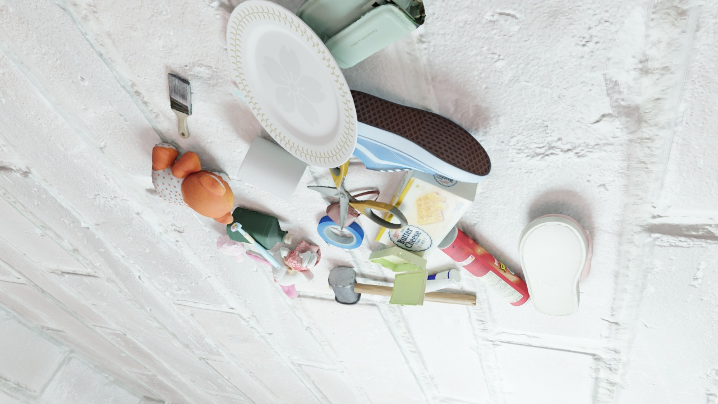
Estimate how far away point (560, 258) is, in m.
0.852
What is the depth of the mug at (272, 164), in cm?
89.1
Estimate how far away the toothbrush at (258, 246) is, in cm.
104.5
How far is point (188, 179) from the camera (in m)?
0.945
